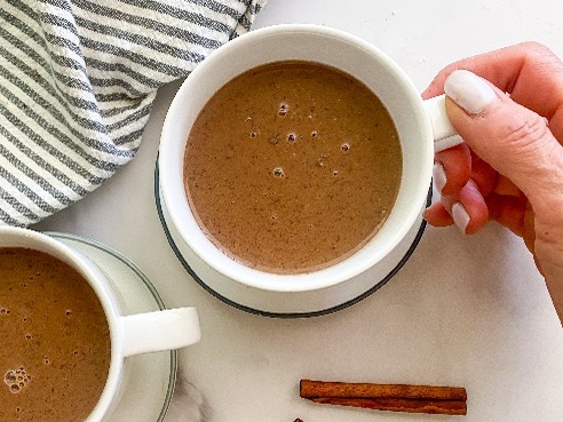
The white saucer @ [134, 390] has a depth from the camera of 24.6 in.
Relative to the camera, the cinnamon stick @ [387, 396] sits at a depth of 24.6 in.
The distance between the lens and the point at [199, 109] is 22.5 in.
